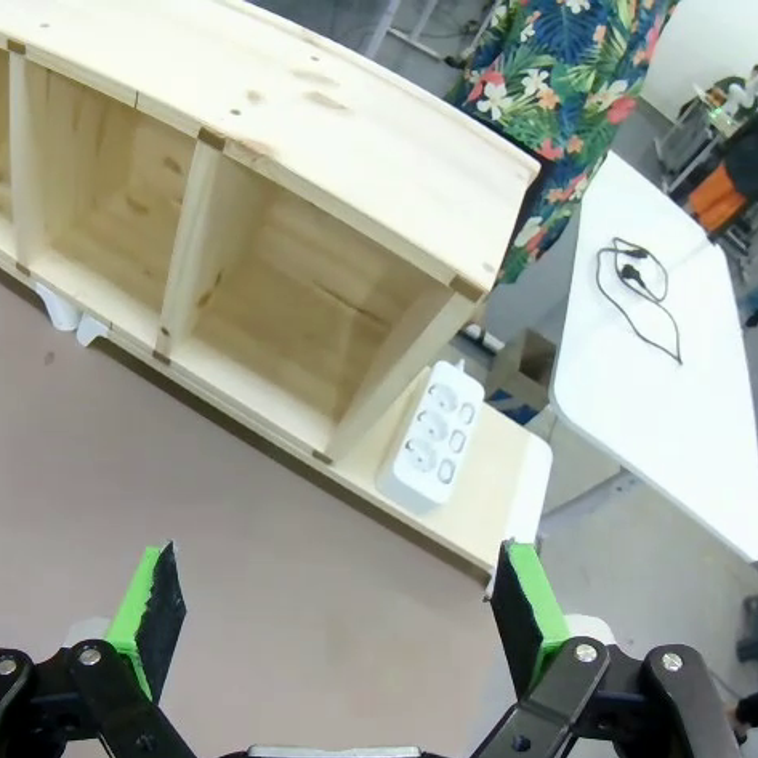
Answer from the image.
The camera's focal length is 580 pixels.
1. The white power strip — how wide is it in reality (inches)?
2.7
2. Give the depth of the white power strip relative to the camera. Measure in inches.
23.5
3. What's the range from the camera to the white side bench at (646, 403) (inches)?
38.1
